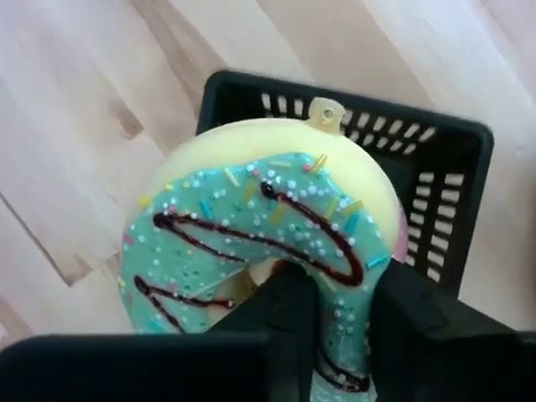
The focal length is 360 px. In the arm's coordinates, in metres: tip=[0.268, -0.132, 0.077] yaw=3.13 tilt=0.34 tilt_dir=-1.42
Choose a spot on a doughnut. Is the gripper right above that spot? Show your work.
Doughnut: at (268, 193)
Going straight down, the gripper lands at: (343, 259)
Offset right in the image ≈ -0.017 m
Offset up in the image ≈ 0.021 m
Image right, in the arm's axes = (cos(yaw), sin(yaw)) = (cos(3.13), sin(3.13)) = (-1.000, 0.012)
Image up, in the arm's axes = (-sin(yaw), cos(yaw)) = (-0.012, -1.000)
Move = offset right × image right + offset up × image up = -0.017 × (-1.000, 0.012) + 0.021 × (-0.012, -1.000) = (0.017, -0.021) m
New position = tip + move = (0.268, -0.132) + (0.017, -0.021) = (0.285, -0.153) m
Distance to move = √(0.017² + (-0.021)²) = 0.027 m
Lined up (within 0.02 m)? 0.027 ≥ 0.02, so no
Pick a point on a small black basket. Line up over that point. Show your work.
Small black basket: at (429, 146)
Going straight down, the gripper lands at: (343, 259)
Offset right in the image ≈ 0.041 m
Offset up in the image ≈ 0.041 m
Image right, in the arm's axes = (cos(yaw), sin(yaw)) = (cos(3.13), sin(3.13)) = (-1.000, 0.012)
Image up, in the arm's axes = (-sin(yaw), cos(yaw)) = (-0.012, -1.000)
Move = offset right × image right + offset up × image up = 0.041 × (-1.000, 0.012) + 0.041 × (-0.012, -1.000) = (-0.041, -0.041) m
New position = tip + move = (0.268, -0.132) + (-0.041, -0.041) = (0.227, -0.173) m
Distance to move = √((-0.041)² + (-0.041)²) = 0.058 m
Lined up to begin with (within 0.02 m)? 0.058 ≥ 0.02, so no
